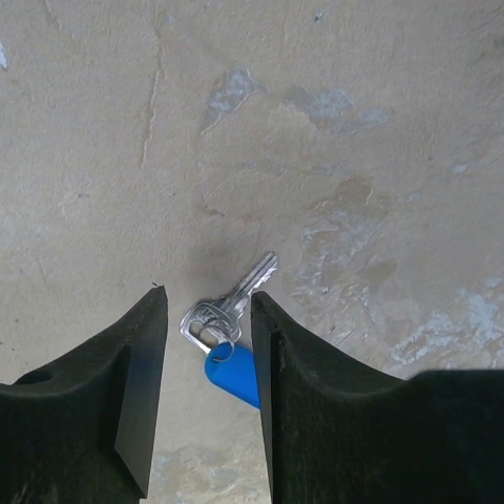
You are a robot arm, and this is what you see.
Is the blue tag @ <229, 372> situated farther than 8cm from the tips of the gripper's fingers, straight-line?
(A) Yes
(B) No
B

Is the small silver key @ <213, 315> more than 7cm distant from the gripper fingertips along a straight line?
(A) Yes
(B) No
B

